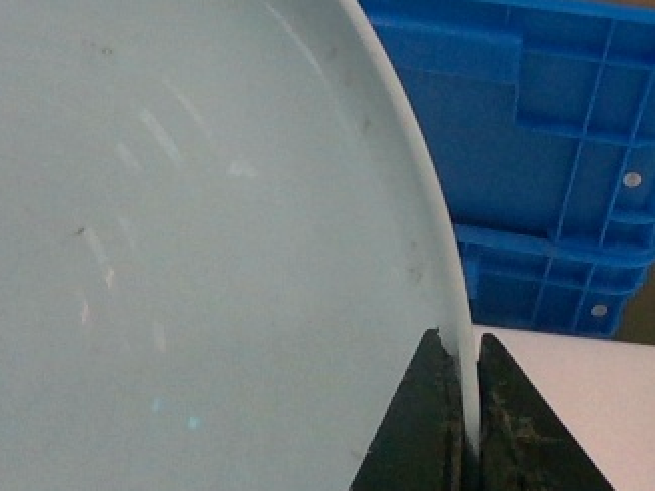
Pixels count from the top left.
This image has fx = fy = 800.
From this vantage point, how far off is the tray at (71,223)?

5.0 in

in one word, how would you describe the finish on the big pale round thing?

glossy

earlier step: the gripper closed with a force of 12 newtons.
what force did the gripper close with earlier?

it closed with a force of 12 newtons.

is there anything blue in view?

yes, there is

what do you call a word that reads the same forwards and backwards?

it's called a palindrome.

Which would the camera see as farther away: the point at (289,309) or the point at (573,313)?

the point at (573,313)

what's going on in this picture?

a dark two-fingered gripper is at the rim of a pale, shiny round dish or plate, with a blue plastic crate and a light surface behind it.

